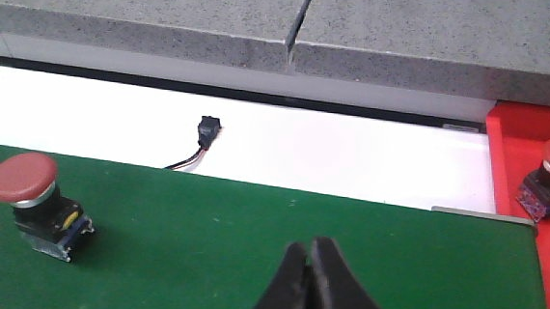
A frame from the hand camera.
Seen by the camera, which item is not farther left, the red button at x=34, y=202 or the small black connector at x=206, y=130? The small black connector.
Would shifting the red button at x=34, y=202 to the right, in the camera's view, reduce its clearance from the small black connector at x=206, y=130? Yes.
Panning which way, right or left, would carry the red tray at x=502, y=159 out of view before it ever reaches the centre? Left.
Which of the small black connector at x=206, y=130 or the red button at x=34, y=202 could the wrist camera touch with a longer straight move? The small black connector.
